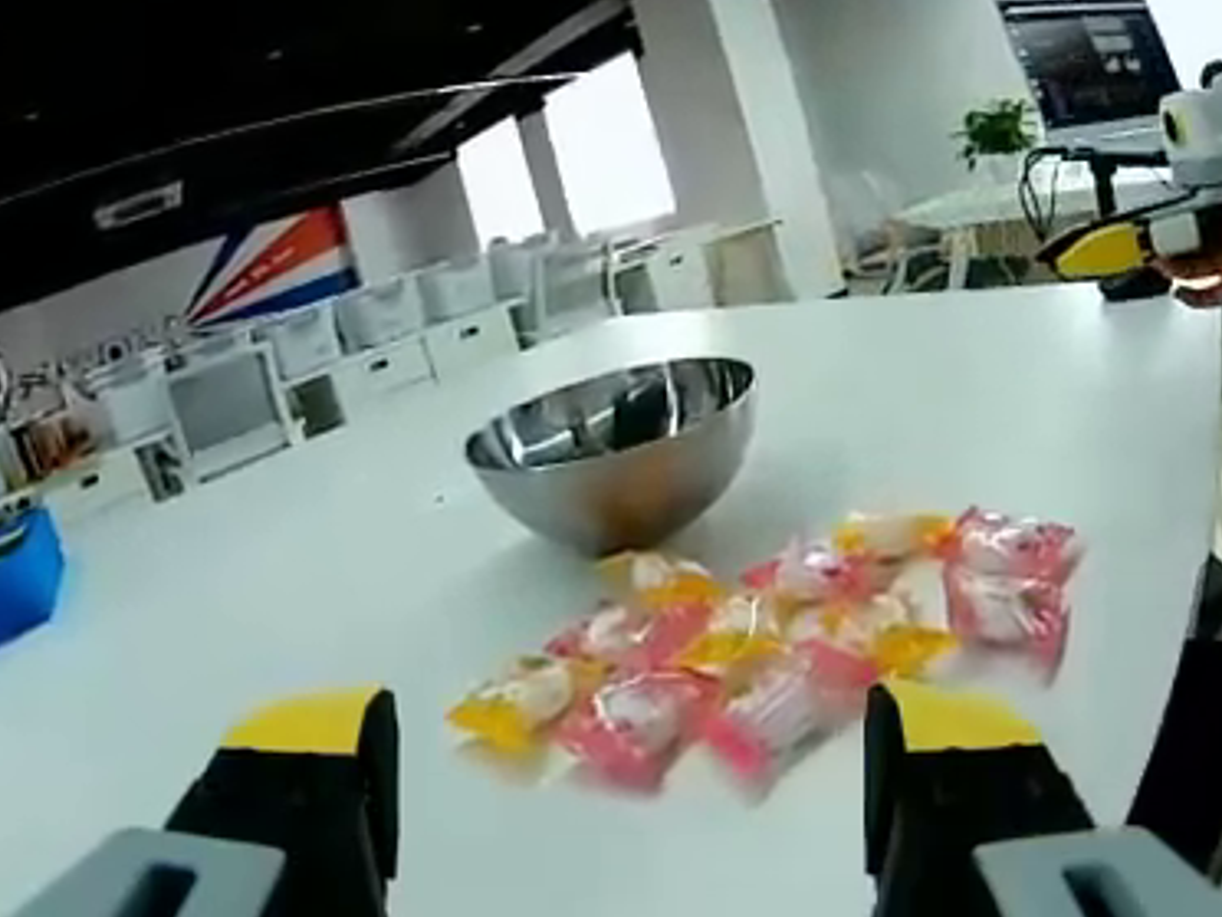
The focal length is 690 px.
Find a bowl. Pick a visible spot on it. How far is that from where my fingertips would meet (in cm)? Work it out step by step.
Where the fingertips would meet: pixel (613, 630), depth ≈ 12.4 cm
Bowl: pixel (606, 465), depth ≈ 36.7 cm
Ahead = object depth - fingertip depth = 36.7 - 12.4 = 24.3 cm
Right of the fingertips ≈ -0.9 cm
Down from the fingertips ≈ 0.4 cm
Straight-line distance = √(ahead² + right² + down²) = √(24.3² + (-0.9)² + 0.4²) = 24.3 cm
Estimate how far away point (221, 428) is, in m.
2.130
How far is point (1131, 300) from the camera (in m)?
0.630
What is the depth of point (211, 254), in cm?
571.2
